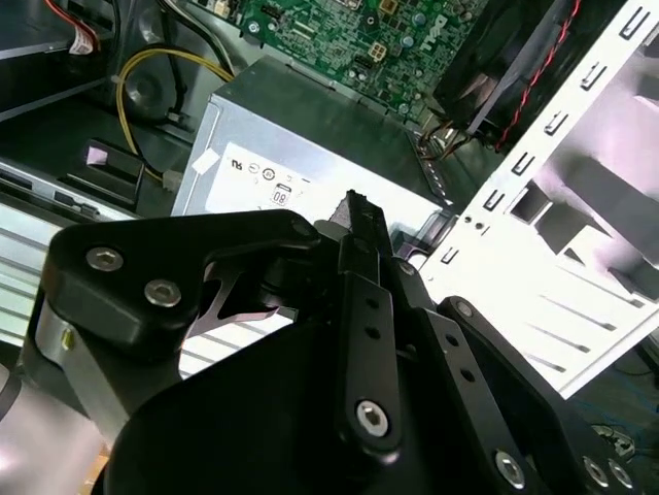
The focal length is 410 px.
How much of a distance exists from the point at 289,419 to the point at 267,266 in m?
0.047

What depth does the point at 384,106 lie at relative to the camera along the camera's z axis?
333mm

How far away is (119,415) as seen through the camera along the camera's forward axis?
0.065 metres

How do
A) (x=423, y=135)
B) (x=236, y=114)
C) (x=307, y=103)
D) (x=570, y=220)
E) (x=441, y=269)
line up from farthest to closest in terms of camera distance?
(x=570, y=220) → (x=423, y=135) → (x=307, y=103) → (x=441, y=269) → (x=236, y=114)

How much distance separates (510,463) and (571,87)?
16.7cm

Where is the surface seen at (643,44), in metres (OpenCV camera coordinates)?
(0.233, -0.148, 0.298)

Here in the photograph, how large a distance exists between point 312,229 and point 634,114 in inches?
13.95

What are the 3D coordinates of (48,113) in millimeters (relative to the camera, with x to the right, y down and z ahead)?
(-202, -95, 291)

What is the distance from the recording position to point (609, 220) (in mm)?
309

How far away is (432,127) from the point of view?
0.301 m

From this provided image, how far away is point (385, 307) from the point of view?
0.305ft

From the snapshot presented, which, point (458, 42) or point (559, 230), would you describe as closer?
point (458, 42)

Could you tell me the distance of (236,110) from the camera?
0.199 metres

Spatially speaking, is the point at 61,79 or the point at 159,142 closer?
the point at 61,79

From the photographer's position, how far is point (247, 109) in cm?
19.9

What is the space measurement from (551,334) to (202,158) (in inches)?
17.67

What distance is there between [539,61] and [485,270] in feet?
0.934

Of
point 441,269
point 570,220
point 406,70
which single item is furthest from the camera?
point 570,220

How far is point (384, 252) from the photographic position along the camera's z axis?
133mm

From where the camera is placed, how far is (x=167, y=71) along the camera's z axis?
333 millimetres

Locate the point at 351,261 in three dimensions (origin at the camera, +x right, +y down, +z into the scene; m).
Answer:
(0.006, 0.004, 0.111)
